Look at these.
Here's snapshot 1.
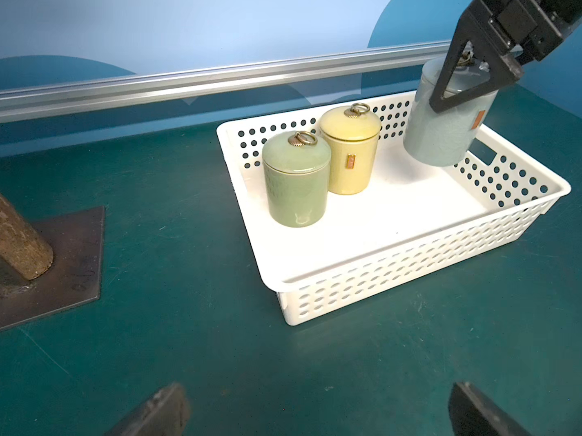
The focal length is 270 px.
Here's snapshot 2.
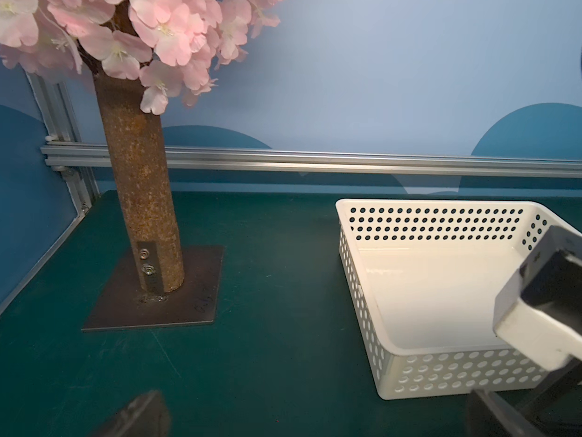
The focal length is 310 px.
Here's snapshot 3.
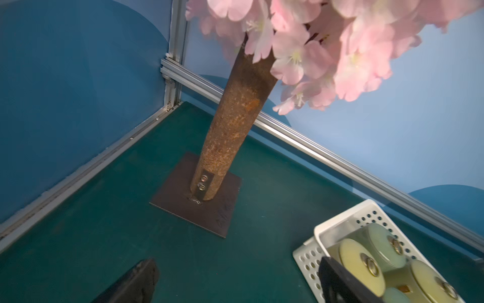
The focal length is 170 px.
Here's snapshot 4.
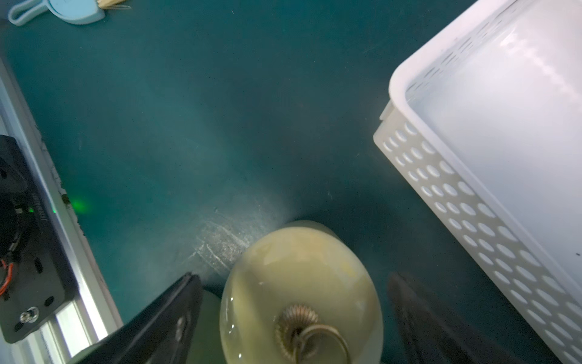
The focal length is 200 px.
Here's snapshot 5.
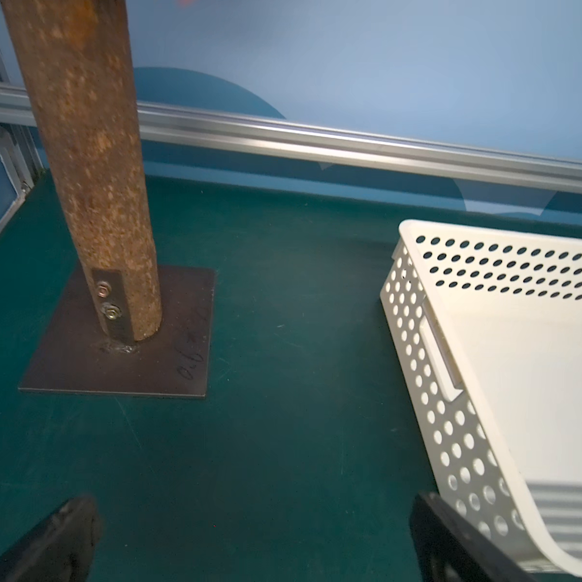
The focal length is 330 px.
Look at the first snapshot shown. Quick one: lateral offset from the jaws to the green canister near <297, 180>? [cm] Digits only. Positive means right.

-2.4

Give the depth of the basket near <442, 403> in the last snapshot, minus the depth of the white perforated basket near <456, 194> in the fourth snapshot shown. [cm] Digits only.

8.3

